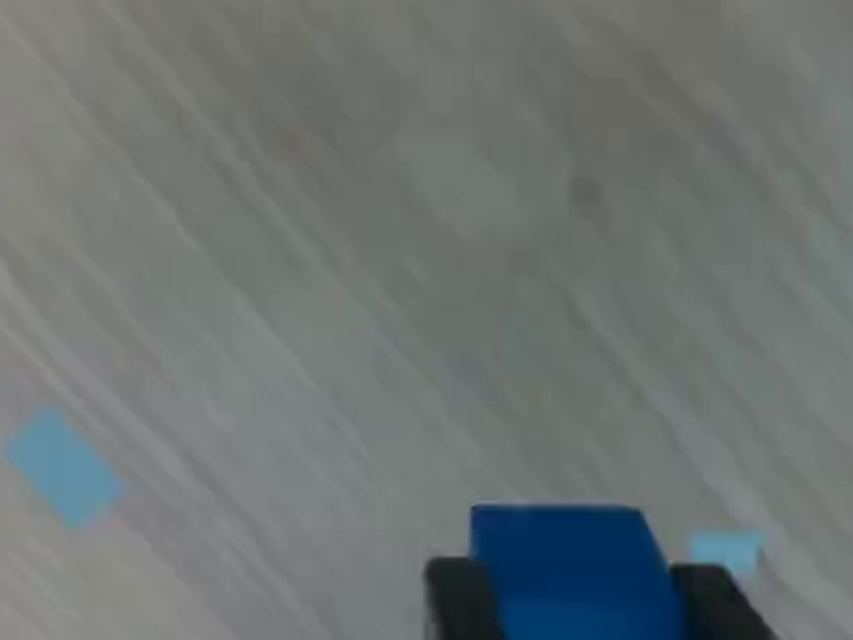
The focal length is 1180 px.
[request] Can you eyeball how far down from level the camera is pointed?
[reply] About 68°
